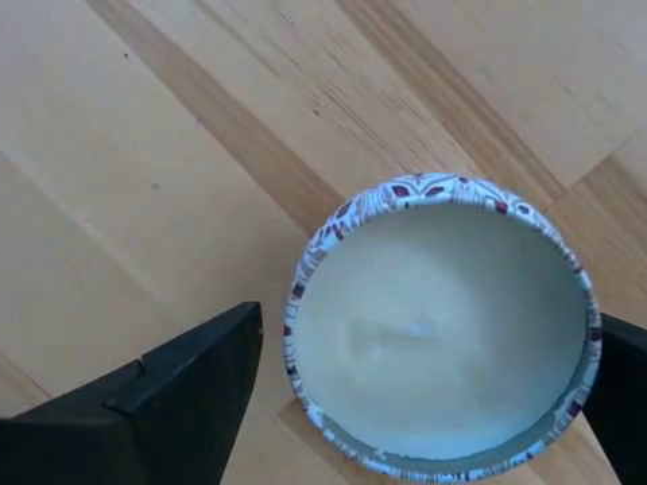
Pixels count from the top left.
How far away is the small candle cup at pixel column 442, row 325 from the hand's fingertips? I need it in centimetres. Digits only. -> 1.6
